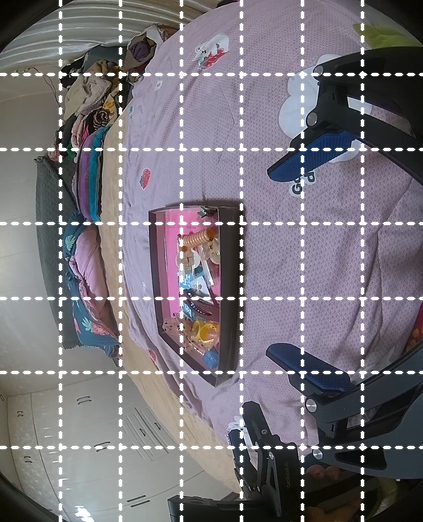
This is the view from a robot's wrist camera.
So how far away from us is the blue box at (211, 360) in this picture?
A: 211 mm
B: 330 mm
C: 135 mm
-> B
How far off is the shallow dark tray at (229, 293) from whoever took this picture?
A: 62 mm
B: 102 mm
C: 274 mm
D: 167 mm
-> C
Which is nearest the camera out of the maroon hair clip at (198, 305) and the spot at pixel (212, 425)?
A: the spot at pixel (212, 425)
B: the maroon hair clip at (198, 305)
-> B
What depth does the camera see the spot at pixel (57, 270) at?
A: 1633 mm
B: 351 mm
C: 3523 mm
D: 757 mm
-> A
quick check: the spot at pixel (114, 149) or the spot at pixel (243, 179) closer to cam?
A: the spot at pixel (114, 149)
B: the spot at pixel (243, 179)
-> B
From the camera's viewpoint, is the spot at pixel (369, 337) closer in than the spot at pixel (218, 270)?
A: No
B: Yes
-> B
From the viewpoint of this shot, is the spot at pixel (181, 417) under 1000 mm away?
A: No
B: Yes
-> B
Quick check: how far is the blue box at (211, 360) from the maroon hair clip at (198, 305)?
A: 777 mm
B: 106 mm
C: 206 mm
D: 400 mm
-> B
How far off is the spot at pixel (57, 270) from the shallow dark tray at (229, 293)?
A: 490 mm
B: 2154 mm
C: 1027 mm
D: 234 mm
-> B
